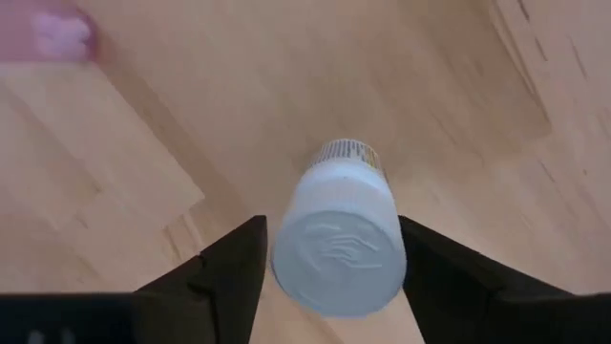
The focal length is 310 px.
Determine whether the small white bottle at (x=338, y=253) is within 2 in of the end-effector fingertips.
Yes.
